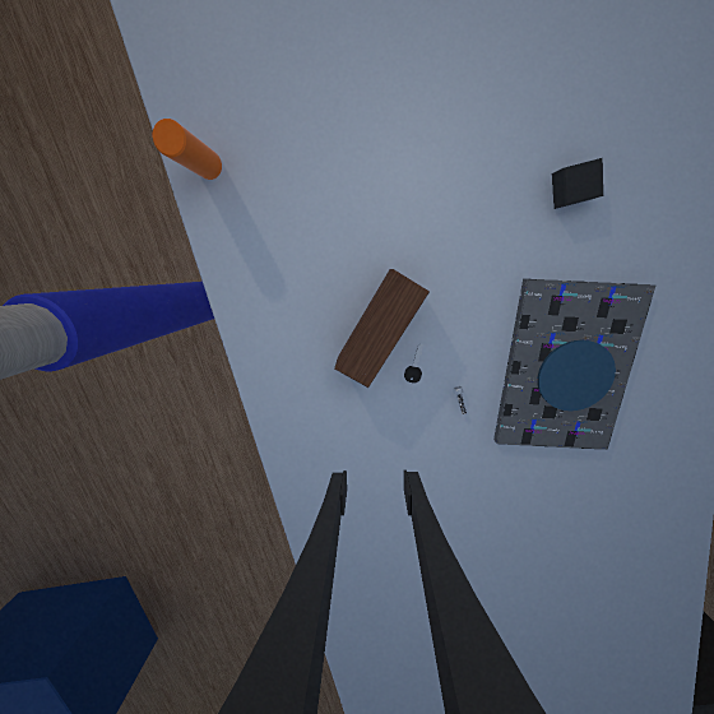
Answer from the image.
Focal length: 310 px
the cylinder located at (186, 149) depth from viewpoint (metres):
0.262
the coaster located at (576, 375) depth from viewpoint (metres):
0.361
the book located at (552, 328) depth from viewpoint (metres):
0.351
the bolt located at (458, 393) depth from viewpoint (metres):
0.374
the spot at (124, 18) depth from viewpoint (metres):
0.293
